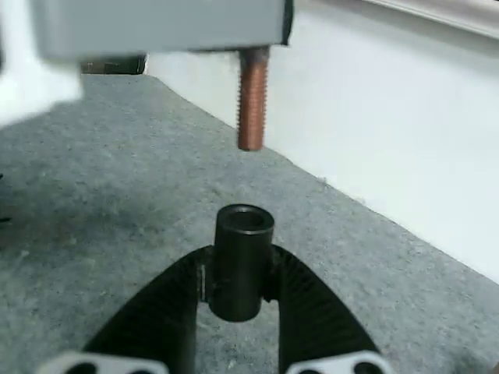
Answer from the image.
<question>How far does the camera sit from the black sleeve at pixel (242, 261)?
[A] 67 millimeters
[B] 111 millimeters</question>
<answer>B</answer>
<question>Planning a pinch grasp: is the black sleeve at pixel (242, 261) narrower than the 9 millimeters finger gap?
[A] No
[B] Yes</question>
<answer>A</answer>
